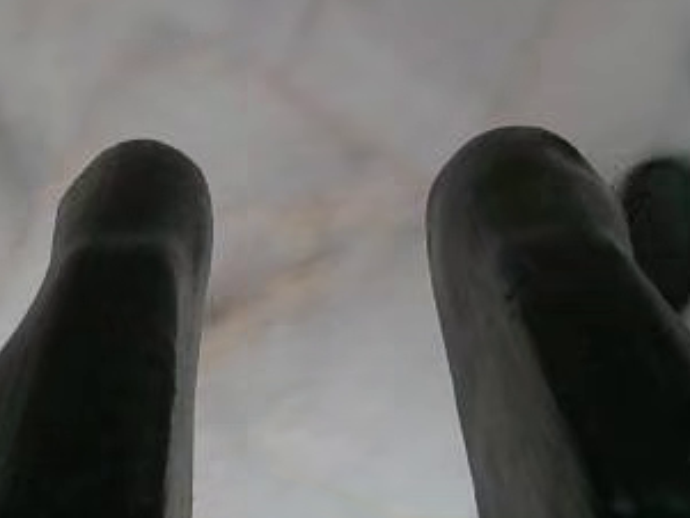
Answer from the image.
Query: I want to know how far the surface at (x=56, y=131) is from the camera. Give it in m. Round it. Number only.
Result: 0.65
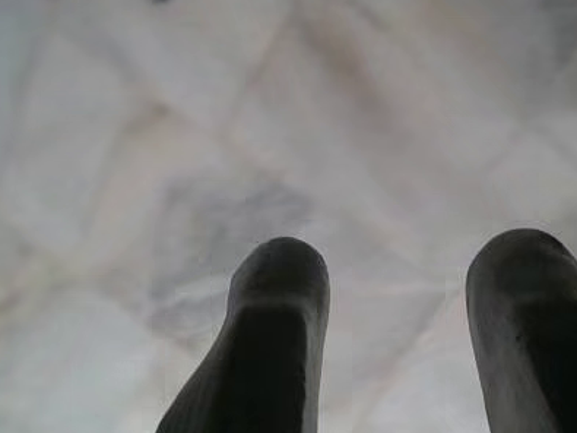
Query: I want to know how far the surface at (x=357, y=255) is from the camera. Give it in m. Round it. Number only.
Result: 0.62
